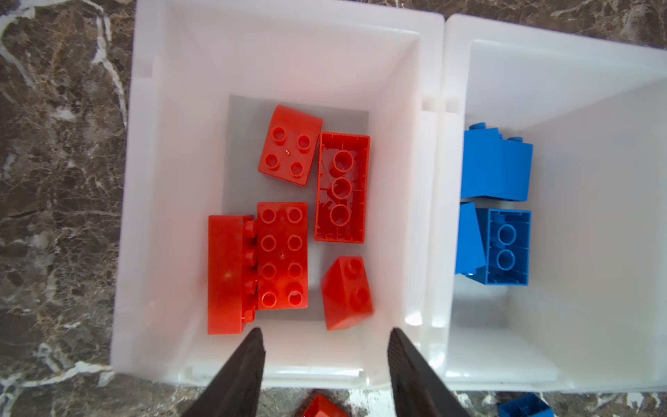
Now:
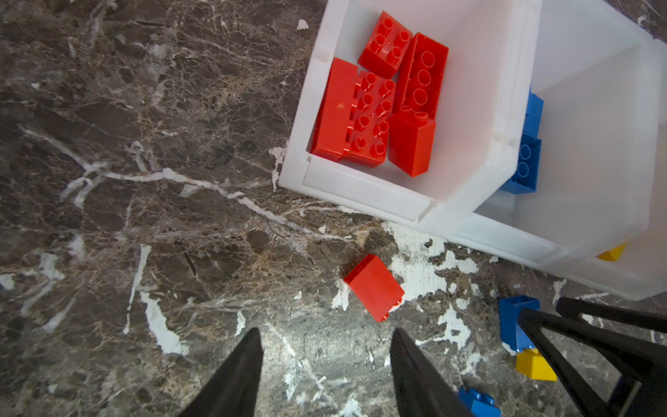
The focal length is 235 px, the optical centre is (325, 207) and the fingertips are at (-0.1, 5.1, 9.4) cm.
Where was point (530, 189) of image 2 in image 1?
[520, 283]
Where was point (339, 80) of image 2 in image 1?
[220, 244]
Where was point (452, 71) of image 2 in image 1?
[378, 164]
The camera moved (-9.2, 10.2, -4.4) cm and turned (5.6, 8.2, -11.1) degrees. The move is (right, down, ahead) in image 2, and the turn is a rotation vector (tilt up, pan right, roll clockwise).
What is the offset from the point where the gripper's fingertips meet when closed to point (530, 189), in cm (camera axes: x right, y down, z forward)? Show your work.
Match in image 1: (520, 283)
Lens distortion: small
Without the rotation = (520, 283) rotated by (-5.6, -8.2, 11.1) degrees = (457, 332)
Disparity in y = 332 − 189 = 143 px
Pixels from centre = 332 − 207 = 125 px
Depth = (focal length × move down − pixels from centre × move ahead) ÷ disparity = (235 × 10.2 − 125 × (-4.4)) ÷ 143 = (2397 − (-550)) ÷ 143 = 2947 ÷ 143 = 20.6 cm
Right of the camera = (x − centre x) × depth ÷ focal length = (530 − 325) × 20.6 ÷ 235 = 18.0 cm
Down from the camera = (y − centre y) × depth ÷ focal length = (189 − 207) × 20.6 ÷ 235 = -1.6 cm
From the fingertips = (right, down, depth) − fingertips = (18.0, -1.6, 20.6) − (-0.1, 5.1, 9.4) = (18.1, -6.7, 11.2) cm
Between the fingers? no
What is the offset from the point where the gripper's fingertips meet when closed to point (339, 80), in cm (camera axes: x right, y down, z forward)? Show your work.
Match in image 1: (220, 244)
Lens distortion: small
Without the rotation = (220, 244) rotated by (-5.6, -8.2, 11.1) degrees = (166, 245)
Disparity in x = 166 − 339 = -173 px
Pixels from centre = 166 − 325 = -159 px
Depth = (focal length × move right − pixels from centre × move ahead) ÷ disparity = (235 × (-9.2) − (-159) × (-4.4)) ÷ (-173) = (-2162 − 699.6) ÷ (-173) = -2861.6 ÷ (-173) = 16.5 cm
Right of the camera ≈ 1.0 cm
Down from the camera ≈ -8.4 cm
From the fingertips = (right, down, depth) − fingertips = (1.0, -8.4, 16.5) − (-0.1, 5.1, 9.4) = (1.1, -13.5, 7.1) cm
Between the fingers? no
